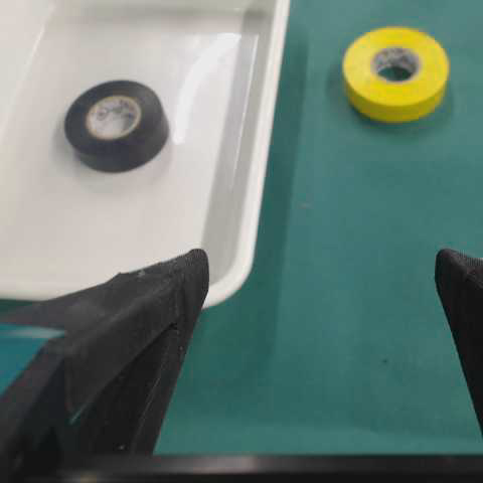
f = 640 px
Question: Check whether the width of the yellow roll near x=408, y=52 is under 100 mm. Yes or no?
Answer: Yes.

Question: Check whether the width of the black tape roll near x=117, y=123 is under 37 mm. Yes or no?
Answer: No.

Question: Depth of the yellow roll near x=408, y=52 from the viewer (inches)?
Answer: 18.3 in.

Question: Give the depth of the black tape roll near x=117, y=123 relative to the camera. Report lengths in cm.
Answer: 45.6 cm.

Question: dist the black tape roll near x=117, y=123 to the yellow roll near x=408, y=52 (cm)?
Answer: 21.6 cm.

